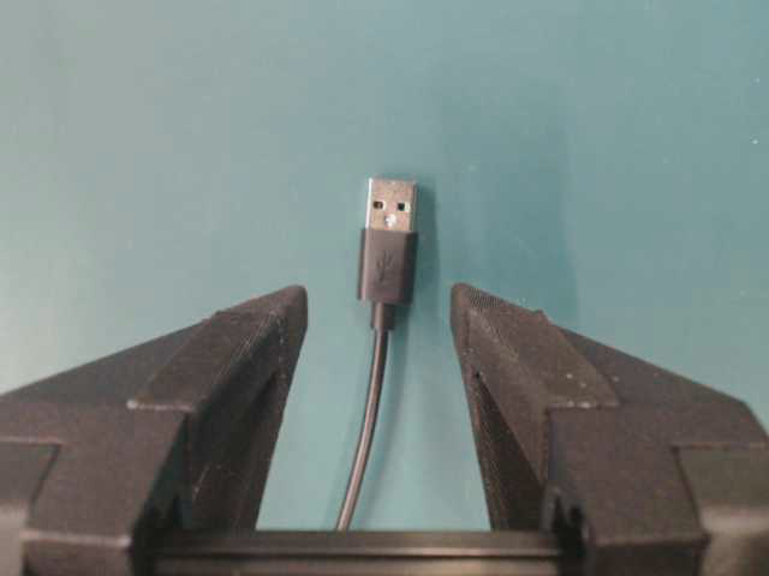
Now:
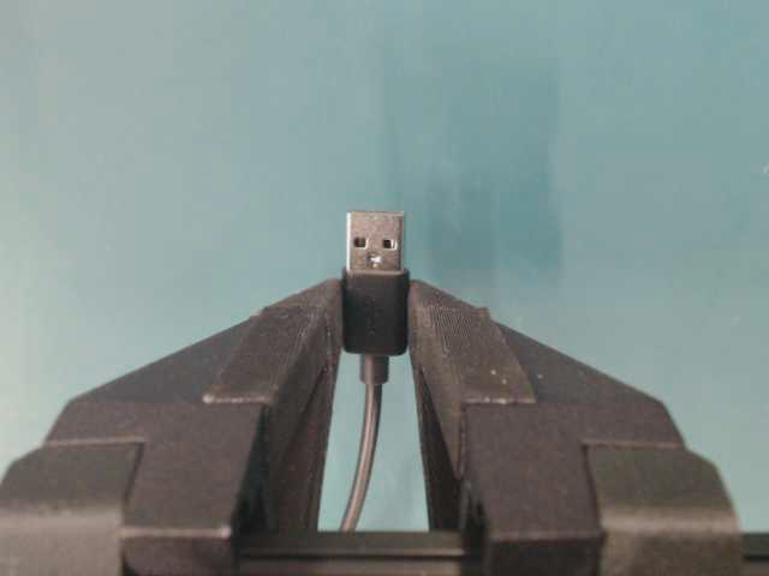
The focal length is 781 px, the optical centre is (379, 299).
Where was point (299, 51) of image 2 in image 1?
[280, 44]
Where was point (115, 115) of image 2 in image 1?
[114, 115]
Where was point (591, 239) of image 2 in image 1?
[568, 203]
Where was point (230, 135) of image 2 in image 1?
[219, 126]
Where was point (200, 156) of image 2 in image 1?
[192, 148]
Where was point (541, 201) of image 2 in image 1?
[516, 169]
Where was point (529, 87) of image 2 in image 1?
[496, 62]
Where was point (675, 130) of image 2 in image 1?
[639, 92]
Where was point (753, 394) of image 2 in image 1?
[744, 347]
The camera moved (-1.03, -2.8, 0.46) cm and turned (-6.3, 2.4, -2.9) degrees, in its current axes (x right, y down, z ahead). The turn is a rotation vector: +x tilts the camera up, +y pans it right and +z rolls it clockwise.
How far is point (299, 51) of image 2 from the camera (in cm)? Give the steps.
In image 1: (280, 44)
Lens distortion: small
With the camera's turn undone = (280, 44) rotated by (6.3, -2.4, 2.9) degrees = (257, -63)
Shift in y = -63 - 51 = -114 px
Pixels from centre = -63 - 299 = -362 px
Depth = (focal length * move down - pixels from centre * move ahead) / shift = (781 * (-2.8) - (-362) * 0.46) / (-114) = (-2186.8 - (-166.52)) / (-114) = -2020.28 / (-114) = 17.7 cm
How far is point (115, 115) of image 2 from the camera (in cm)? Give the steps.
In image 1: (114, 115)
Lens distortion: small
With the camera's turn undone = (114, 115) rotated by (6.3, -2.4, 2.9) degrees = (80, 3)
Shift in y = 3 - 115 = -112 px
Pixels from centre = 3 - 299 = -296 px
Depth = (focal length * move down - pixels from centre * move ahead) / shift = (781 * (-2.8) - (-296) * 0.46) / (-112) = (-2186.8 - (-136.16)) / (-112) = -2050.64 / (-112) = 18.3 cm
